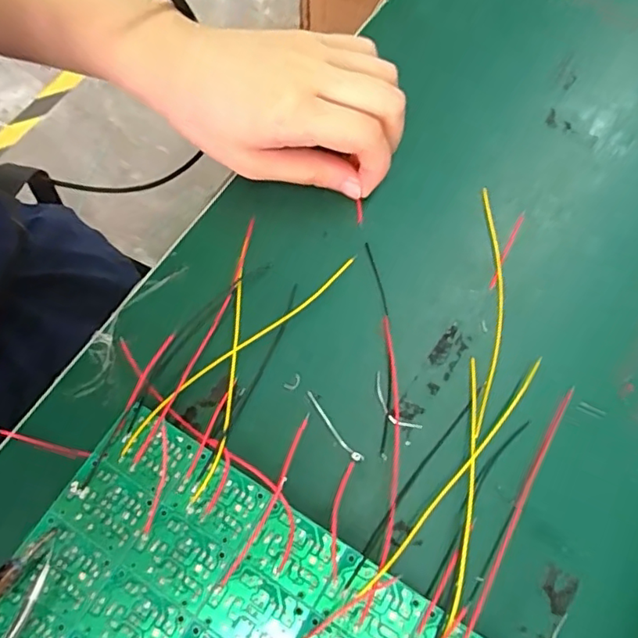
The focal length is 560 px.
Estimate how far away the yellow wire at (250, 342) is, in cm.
24.7
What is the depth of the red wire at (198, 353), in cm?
24.9
